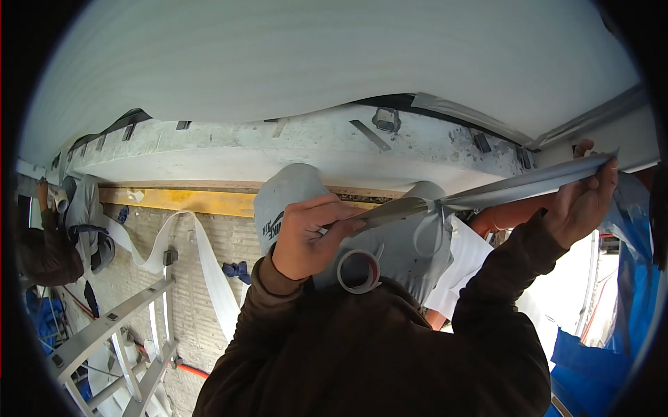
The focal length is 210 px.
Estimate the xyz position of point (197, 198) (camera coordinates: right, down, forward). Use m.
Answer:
(-0.568, -0.066, 0.714)

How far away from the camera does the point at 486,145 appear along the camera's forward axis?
42.2 cm

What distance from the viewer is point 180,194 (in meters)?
0.728

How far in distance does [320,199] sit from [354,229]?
0.053 m

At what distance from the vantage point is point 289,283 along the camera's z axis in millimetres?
251

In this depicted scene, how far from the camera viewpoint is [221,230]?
2.440ft

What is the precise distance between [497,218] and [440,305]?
442 mm

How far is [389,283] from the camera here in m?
0.452

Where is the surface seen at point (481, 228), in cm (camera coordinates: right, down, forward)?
(61.9, 5.8, 78.9)

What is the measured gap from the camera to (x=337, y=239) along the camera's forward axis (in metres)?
0.242

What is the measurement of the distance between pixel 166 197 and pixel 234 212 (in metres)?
0.397

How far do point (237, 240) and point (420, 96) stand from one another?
0.747 meters

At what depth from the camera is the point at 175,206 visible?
722 millimetres

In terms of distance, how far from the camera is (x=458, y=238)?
71.9cm

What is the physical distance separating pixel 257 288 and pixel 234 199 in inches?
22.83

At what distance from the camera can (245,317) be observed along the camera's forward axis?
0.923 feet

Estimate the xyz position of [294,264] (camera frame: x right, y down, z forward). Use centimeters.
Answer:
(-5.2, 5.6, 23.5)

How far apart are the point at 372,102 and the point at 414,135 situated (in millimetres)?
117
